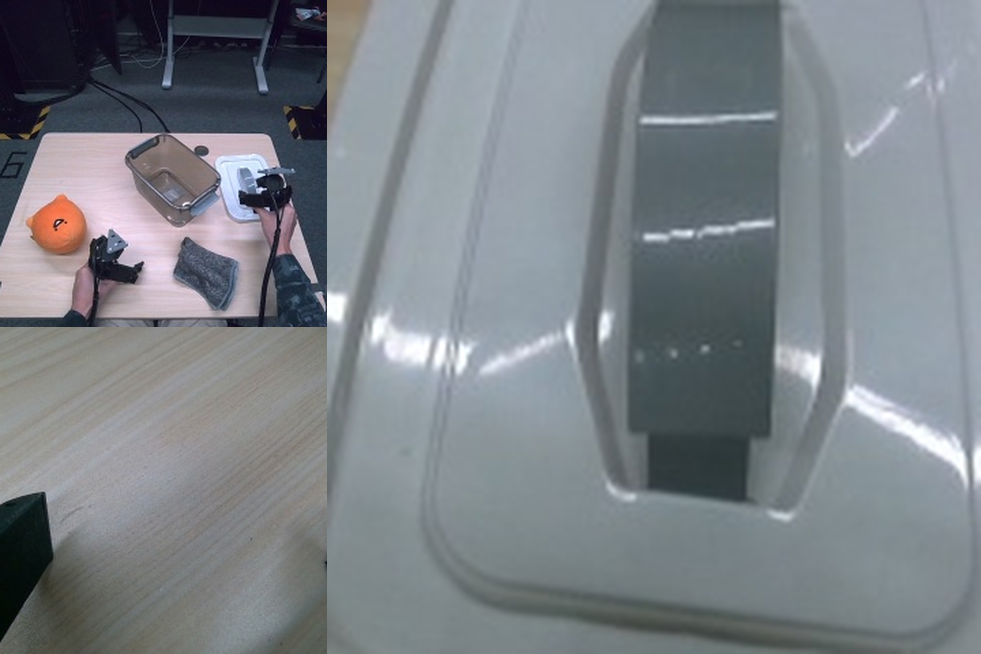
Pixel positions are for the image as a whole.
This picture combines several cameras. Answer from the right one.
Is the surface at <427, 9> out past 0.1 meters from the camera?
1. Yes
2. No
1
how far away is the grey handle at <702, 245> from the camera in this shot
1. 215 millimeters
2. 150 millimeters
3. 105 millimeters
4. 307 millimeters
2
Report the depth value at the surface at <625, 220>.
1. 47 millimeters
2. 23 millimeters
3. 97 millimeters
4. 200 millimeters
4
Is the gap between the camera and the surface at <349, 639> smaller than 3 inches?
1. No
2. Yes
1
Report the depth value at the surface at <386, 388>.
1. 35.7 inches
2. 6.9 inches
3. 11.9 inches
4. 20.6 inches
2
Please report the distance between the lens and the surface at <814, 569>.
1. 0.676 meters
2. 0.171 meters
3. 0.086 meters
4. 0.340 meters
2
